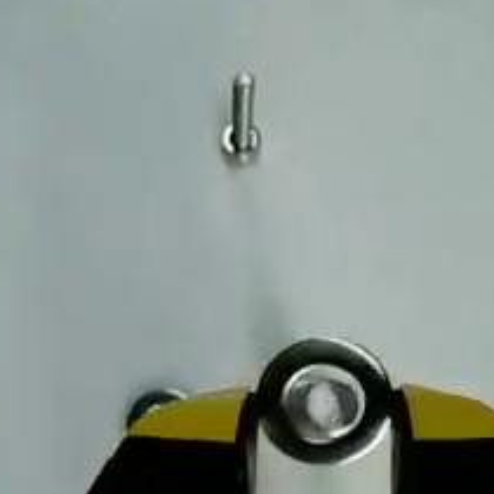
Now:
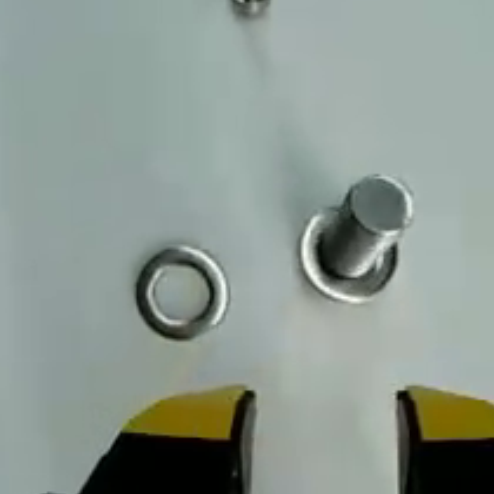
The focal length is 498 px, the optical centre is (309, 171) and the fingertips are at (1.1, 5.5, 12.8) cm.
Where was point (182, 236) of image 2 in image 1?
[168, 376]
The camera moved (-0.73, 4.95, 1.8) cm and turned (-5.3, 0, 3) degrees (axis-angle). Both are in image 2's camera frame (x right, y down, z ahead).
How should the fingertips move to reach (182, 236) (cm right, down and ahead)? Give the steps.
In image 1: (168, 376)
Lens distortion: too large to triangulate
Depth ≈ 18.9 cm
Right of the camera ≈ -5.0 cm
Down from the camera ≈ 2.5 cm
Offset = (right, down, depth) − fingertips = (-5.0, 2.5, 18.9) − (1.1, 5.5, 12.8) = (-6.1, -3.0, 6.1) cm
Between the fingers? no
